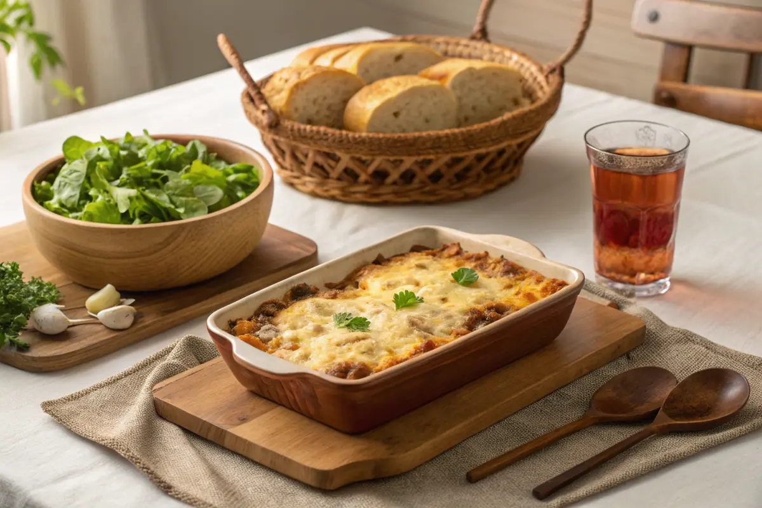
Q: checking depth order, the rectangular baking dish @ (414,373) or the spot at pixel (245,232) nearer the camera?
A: The closer one is the rectangular baking dish @ (414,373).
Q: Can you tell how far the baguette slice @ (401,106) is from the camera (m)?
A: Looks like 1.46 m.
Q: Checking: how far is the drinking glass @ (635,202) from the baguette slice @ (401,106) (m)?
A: About 0.30 m.
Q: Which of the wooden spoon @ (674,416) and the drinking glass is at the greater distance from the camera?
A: The drinking glass is the farther one.
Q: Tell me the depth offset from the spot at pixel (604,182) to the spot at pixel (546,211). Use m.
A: Roughly 0.19 m.
